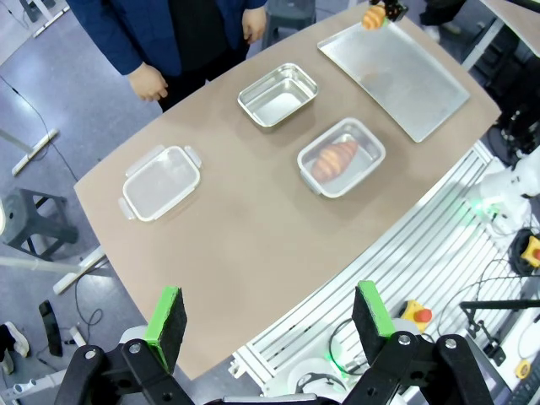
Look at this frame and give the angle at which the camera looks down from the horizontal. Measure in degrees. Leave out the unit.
75

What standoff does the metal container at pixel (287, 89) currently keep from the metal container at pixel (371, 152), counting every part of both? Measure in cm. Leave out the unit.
11

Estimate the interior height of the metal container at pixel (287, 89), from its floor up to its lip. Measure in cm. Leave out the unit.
5

